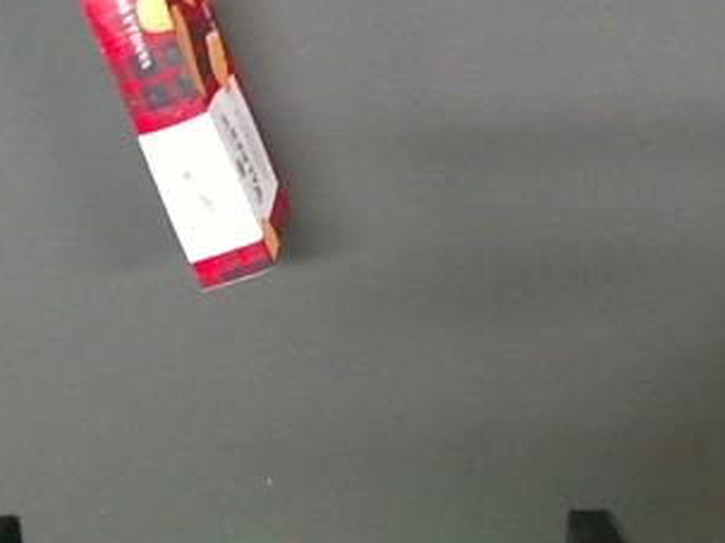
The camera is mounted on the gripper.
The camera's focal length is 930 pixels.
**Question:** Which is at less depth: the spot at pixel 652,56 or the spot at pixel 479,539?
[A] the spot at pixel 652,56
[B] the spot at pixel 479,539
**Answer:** A

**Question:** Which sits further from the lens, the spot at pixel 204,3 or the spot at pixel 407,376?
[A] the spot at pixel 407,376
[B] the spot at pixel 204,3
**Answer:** A

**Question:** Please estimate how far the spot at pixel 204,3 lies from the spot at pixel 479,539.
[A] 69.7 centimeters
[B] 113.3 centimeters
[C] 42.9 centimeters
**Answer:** C

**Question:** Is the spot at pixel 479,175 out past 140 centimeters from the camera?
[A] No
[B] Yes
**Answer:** A

